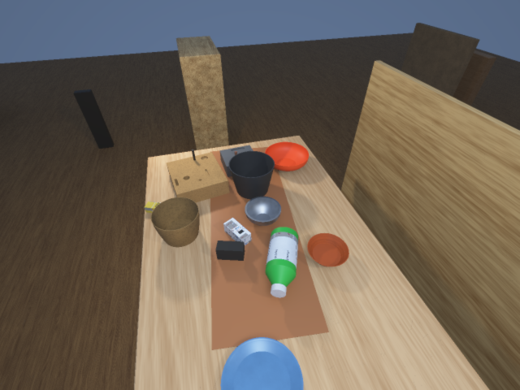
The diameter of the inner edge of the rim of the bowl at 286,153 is 138 mm.
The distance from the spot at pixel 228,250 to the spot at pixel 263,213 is 168 mm.
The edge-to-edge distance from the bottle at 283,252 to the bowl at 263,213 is 34 mm.
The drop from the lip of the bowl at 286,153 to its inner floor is 41 mm.
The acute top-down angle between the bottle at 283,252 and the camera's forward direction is 9°.
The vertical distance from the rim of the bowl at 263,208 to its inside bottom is 37 mm.
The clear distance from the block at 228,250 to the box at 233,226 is 10 mm.
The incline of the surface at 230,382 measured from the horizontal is 22°.
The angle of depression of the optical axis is 42°.
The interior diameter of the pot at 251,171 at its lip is 122 mm.
